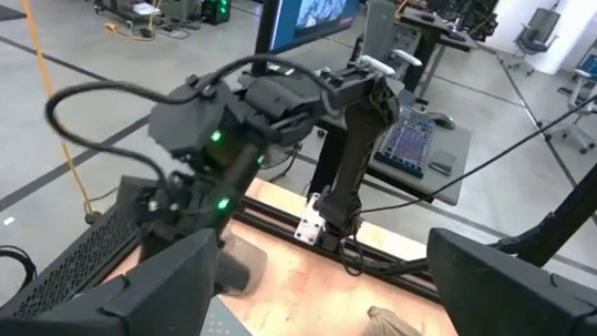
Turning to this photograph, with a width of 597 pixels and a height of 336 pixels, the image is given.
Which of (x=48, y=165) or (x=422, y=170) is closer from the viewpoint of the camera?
(x=422, y=170)

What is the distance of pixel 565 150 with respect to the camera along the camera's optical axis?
14.850ft

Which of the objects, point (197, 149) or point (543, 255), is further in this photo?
point (543, 255)

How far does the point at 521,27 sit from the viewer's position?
5.622 m

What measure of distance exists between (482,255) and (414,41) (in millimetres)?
3557

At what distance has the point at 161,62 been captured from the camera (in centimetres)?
330.6

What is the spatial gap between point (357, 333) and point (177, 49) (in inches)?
141.76

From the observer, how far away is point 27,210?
1662 millimetres

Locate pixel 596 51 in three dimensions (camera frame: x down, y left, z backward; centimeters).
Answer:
(-167.5, -429.3, -530.1)

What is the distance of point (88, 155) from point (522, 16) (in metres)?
6.192

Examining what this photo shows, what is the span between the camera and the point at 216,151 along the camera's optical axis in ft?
1.063

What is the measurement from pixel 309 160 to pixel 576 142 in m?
4.228

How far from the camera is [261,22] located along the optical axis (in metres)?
1.068

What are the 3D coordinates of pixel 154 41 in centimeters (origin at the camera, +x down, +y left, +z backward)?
(-130.7, 149.4, -368.6)

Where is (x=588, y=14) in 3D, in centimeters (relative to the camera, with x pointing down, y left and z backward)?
(-217.8, -413.4, -525.4)

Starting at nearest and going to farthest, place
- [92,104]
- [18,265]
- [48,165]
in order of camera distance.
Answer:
[18,265] → [48,165] → [92,104]

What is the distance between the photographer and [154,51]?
348.1 centimetres

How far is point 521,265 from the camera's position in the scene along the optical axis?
0.078 metres

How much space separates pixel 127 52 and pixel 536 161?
4.388 meters

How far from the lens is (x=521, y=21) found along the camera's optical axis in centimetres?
557.9

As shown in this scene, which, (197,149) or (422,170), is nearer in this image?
(197,149)

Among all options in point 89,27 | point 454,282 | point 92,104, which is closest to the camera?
point 454,282

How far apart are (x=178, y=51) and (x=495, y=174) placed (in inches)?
132.34
